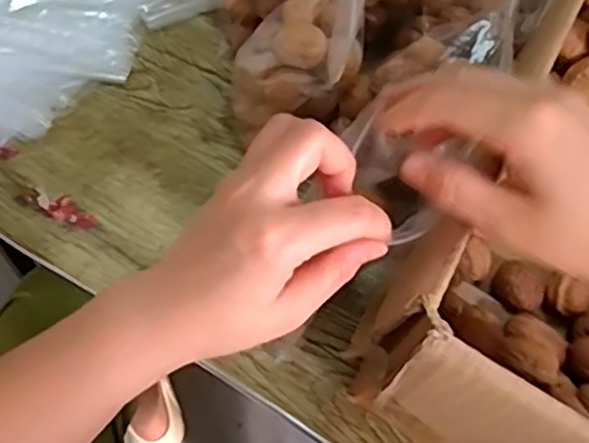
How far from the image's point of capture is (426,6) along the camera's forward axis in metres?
0.579

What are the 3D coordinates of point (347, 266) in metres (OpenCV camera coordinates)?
(0.025, 0.021, 0.341)

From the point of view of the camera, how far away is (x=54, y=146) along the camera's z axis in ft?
1.832

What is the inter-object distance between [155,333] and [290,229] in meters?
0.085

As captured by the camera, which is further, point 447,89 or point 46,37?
point 46,37

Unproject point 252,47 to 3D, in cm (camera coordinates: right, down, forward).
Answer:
(-3.4, -13.9, 53.5)

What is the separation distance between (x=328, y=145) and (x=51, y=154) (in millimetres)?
321

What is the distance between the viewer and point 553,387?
46.9cm

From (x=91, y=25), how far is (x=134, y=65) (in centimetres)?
6.3

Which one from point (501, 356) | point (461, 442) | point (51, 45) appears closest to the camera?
point (461, 442)

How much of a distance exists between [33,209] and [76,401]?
0.245 meters

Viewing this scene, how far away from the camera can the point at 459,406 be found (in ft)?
1.164

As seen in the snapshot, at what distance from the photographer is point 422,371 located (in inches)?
13.61

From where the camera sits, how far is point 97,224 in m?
0.538

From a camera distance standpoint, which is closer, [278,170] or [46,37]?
[278,170]

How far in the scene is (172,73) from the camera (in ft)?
1.989

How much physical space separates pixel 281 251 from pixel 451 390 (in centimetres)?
11.0

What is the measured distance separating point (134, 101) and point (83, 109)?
0.149ft

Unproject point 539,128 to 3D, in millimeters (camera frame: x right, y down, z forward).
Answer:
(101, -40, 296)

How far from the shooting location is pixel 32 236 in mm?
528

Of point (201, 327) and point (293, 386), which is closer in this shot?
point (201, 327)

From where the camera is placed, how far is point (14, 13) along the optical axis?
1.993ft

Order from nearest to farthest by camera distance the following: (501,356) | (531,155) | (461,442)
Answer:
(531,155) < (461,442) < (501,356)
